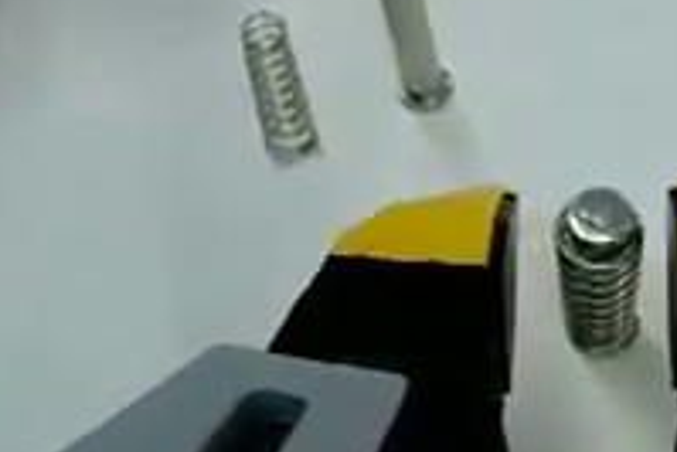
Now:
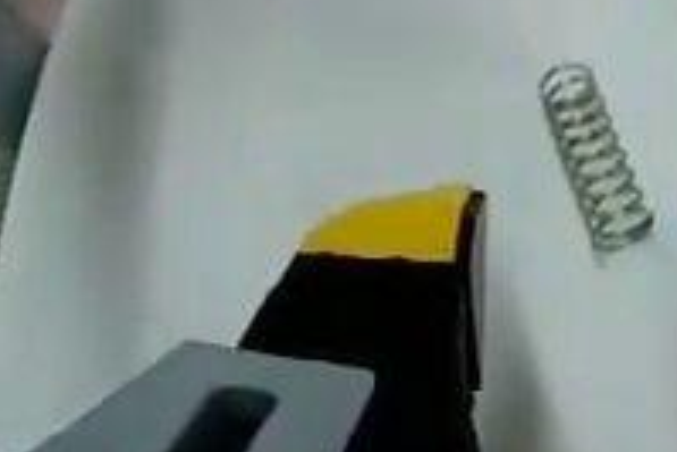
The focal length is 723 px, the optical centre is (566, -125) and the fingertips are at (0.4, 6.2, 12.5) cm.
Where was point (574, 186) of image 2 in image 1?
[262, 112]
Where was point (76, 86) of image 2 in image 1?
out of view
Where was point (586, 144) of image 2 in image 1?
[273, 80]
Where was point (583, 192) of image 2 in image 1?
[269, 116]
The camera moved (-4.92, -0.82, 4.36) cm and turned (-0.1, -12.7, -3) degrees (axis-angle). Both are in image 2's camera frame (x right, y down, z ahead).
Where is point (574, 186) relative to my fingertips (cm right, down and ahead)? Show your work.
In image 1: (262, 112)
Lens distortion: too large to triangulate
Depth by eye ≈ 16.6 cm
Right of the camera ≈ 0.2 cm
Down from the camera ≈ 7.7 cm
From the fingertips = (right, down, depth) − fingertips = (0.2, 7.7, 16.6) − (0.4, 6.2, 12.5) = (-0.2, 1.5, 4.1) cm
Between the fingers? no
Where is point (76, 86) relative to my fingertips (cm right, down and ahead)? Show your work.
In image 1: out of view, so can't triangulate
Depth by eye ≈ 20.8 cm
Right of the camera ≈ -17.6 cm
Down from the camera ≈ 7.6 cm
From the fingertips = (right, down, depth) − fingertips = (-17.6, 7.6, 20.8) − (0.4, 6.2, 12.5) = (-18.0, 1.4, 8.3) cm
Between the fingers? no
